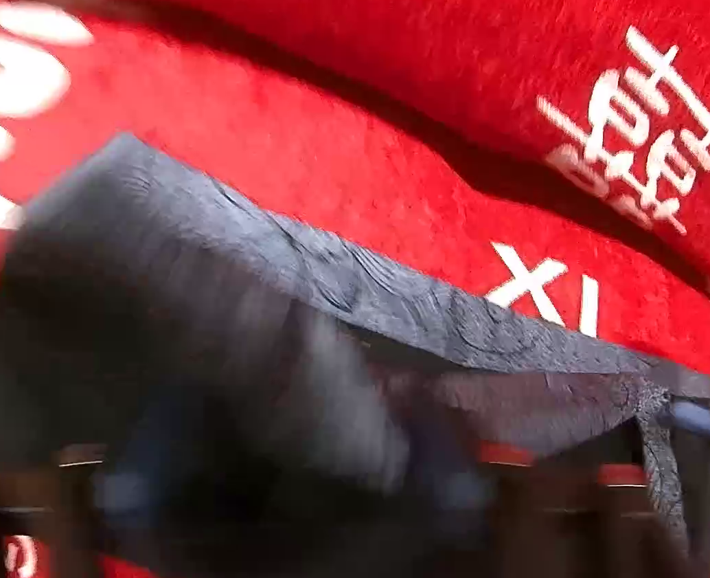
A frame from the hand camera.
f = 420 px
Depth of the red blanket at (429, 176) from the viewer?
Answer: about 12.2 in
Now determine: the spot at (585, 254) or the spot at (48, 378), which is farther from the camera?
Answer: the spot at (585, 254)
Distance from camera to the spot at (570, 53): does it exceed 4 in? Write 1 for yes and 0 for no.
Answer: 1
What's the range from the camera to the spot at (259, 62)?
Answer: about 10.8 in
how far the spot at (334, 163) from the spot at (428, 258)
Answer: about 3.6 in
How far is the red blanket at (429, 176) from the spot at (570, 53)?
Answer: about 5.6 in
